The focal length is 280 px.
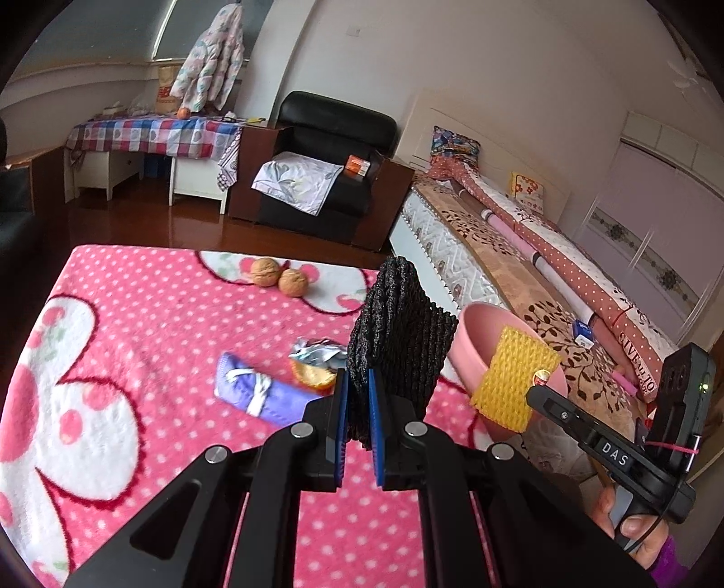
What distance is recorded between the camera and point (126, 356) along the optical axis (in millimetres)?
204

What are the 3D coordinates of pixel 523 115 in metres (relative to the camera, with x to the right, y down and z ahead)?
(1.439, -1.673, 1.702)

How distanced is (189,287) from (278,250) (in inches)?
47.31

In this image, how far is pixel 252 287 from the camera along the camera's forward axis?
351 millimetres

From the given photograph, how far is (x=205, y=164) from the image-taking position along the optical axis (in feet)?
4.335

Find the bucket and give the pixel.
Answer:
(474,334)

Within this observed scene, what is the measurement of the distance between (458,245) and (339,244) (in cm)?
87.3

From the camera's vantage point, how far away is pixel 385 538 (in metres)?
0.172

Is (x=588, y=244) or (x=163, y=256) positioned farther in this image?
(x=588, y=244)

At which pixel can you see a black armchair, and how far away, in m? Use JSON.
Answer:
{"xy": [349, 197], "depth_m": 1.484}

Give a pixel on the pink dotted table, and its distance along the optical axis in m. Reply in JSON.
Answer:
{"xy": [149, 326], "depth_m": 0.243}

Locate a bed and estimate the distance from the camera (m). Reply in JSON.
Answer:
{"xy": [543, 271], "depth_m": 0.887}

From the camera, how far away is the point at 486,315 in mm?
482

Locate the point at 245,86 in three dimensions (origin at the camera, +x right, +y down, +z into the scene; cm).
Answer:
(-85.9, -164.3, 147.1)

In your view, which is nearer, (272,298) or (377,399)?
(377,399)

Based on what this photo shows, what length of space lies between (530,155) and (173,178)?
112.42 inches

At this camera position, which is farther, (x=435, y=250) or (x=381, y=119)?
(x=381, y=119)

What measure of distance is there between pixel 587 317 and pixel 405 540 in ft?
2.777

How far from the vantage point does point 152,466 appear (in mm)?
149

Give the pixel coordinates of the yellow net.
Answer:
(511, 379)

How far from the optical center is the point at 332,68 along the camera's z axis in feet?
4.861

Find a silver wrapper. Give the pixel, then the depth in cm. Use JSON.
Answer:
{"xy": [316, 350], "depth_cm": 26.5}

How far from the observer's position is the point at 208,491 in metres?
0.047
